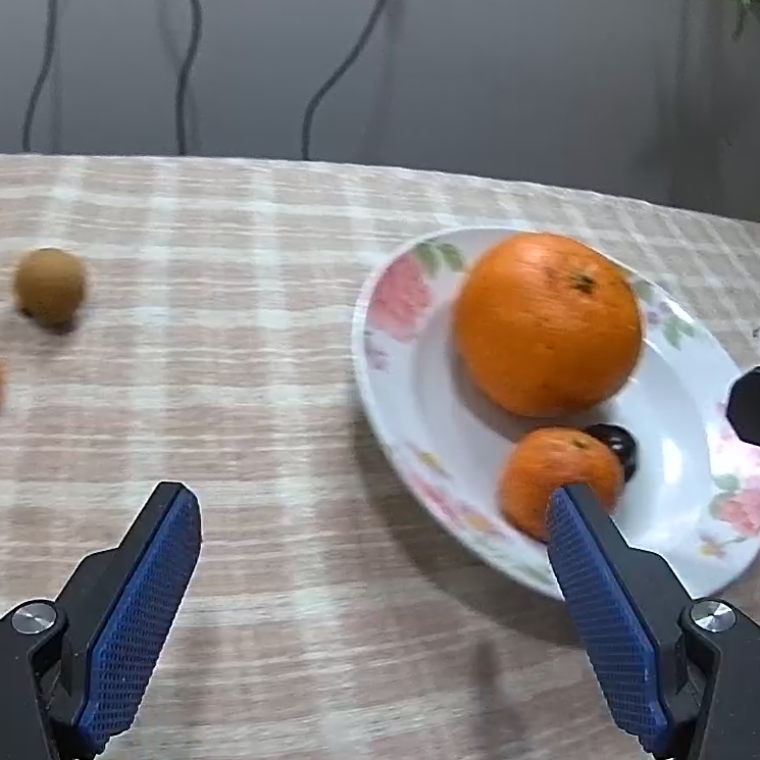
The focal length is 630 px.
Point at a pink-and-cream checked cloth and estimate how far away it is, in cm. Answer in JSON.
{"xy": [376, 739], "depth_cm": 14.4}
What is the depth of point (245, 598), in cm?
16.7
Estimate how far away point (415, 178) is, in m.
0.362
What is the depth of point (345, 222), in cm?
30.8
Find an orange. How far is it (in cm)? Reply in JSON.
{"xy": [547, 315], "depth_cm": 20.4}
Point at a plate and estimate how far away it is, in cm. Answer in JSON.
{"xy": [700, 499], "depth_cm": 21.4}
